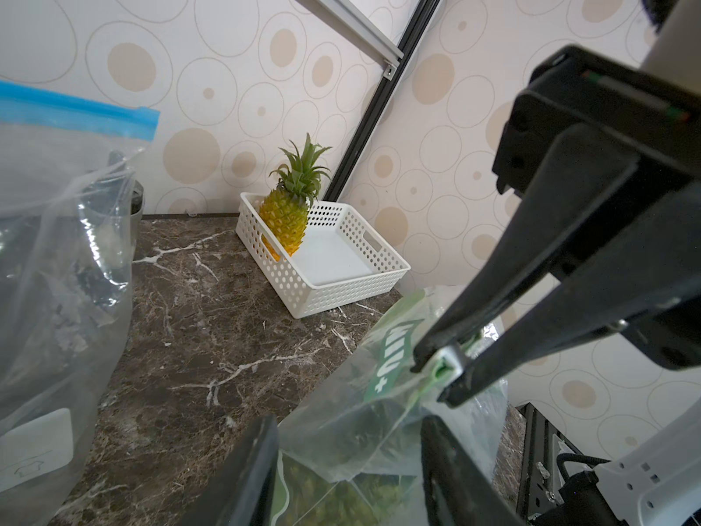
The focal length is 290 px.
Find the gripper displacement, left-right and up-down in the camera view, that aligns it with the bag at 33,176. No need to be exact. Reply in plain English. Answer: 11 cm left and 7 cm up to line up with the bag at 33,176.
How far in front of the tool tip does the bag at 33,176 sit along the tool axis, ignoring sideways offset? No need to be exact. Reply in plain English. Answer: Around 4 cm to go.
